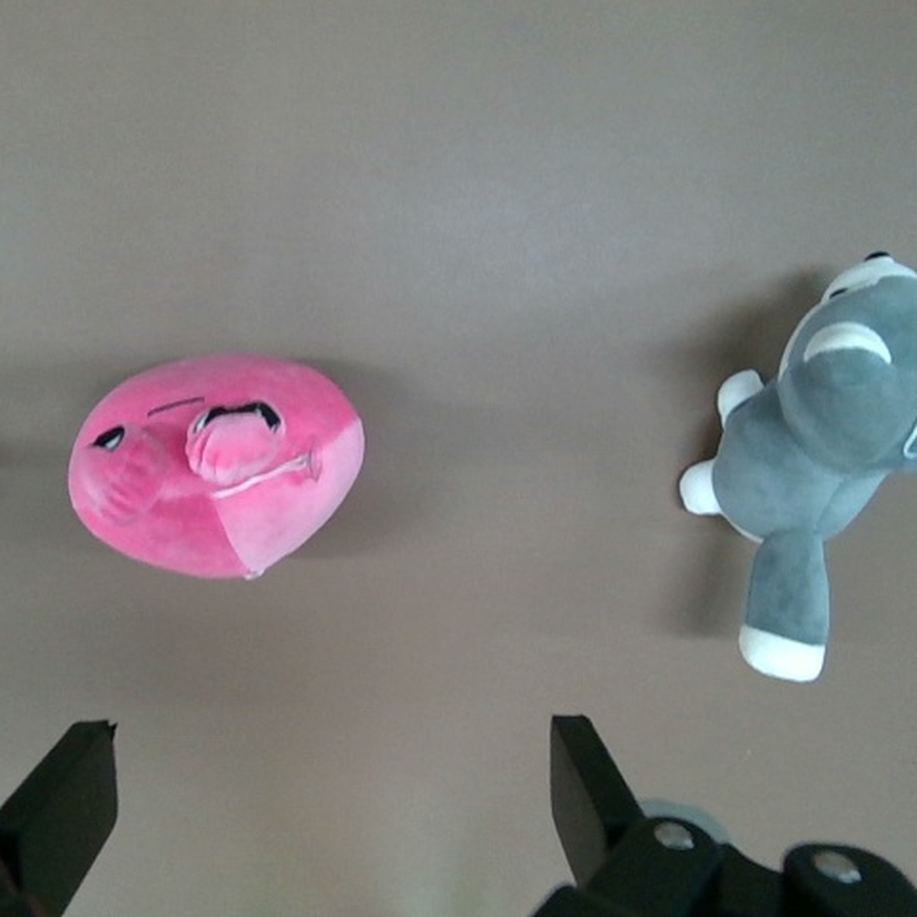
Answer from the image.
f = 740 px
In the tool frame, the husky plush near x=881, y=386 is offset from the fingertips by 285 mm right, 73 mm up and 243 mm forward.
The Euclidean distance from the gripper fingertips to the pink toy near x=207, y=469 is 228 mm.
